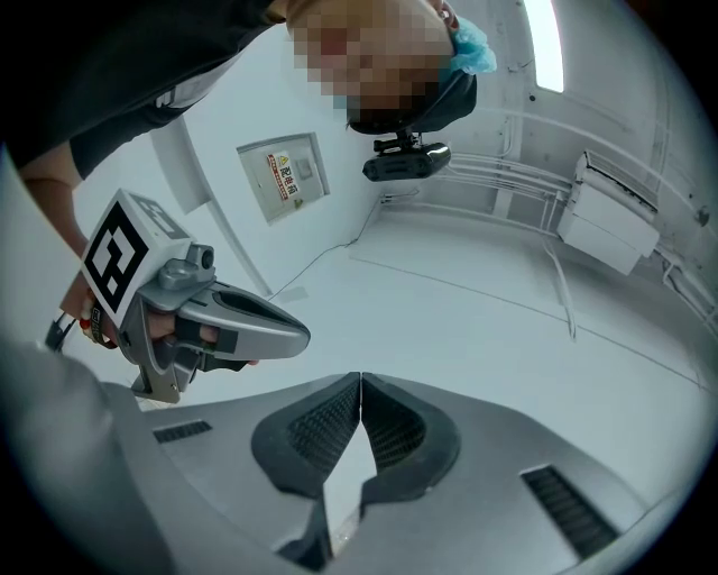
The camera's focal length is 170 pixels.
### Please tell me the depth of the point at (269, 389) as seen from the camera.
Around 0.710 meters

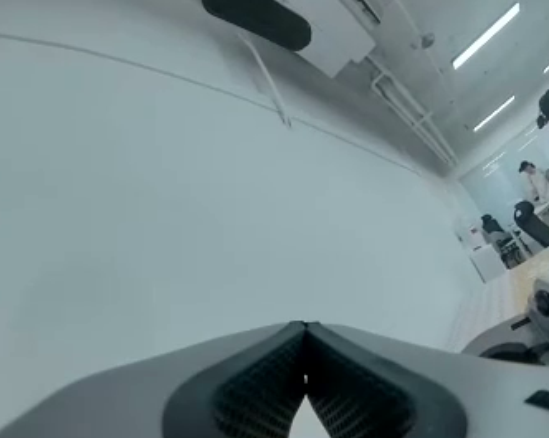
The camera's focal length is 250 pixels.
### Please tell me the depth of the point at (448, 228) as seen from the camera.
Around 2.496 meters

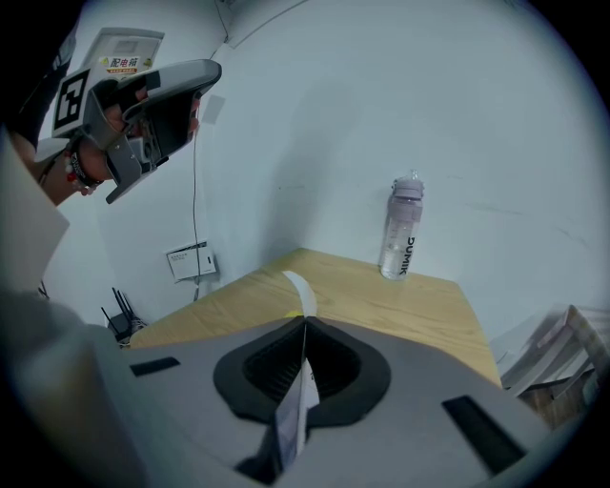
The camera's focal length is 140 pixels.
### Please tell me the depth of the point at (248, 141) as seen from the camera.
Around 0.617 meters

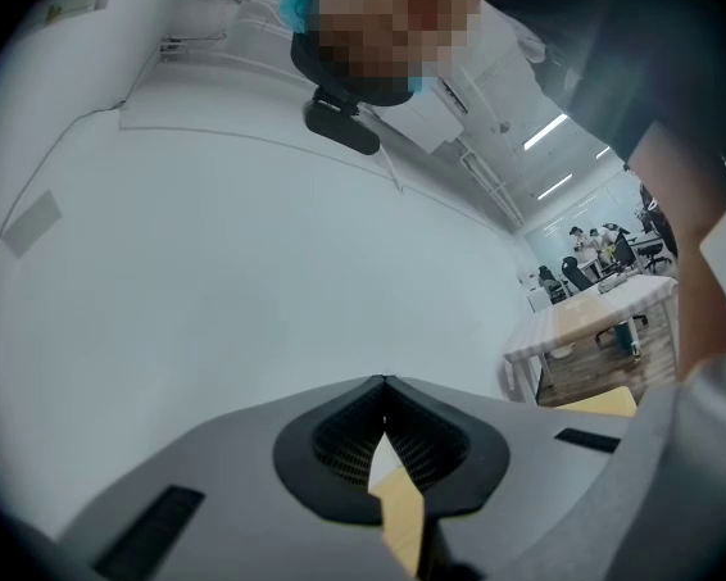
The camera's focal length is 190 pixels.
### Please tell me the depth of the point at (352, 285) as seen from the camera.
Around 0.701 meters

